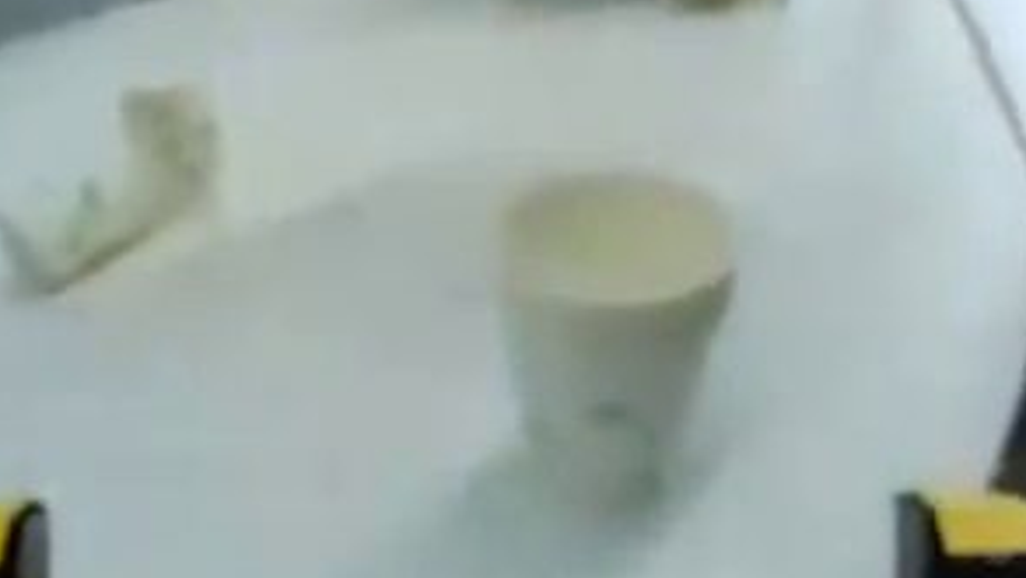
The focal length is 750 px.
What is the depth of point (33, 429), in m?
0.276
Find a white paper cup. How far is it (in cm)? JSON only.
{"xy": [611, 257], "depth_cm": 20.5}
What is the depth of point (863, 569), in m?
0.192
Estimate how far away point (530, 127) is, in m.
0.528
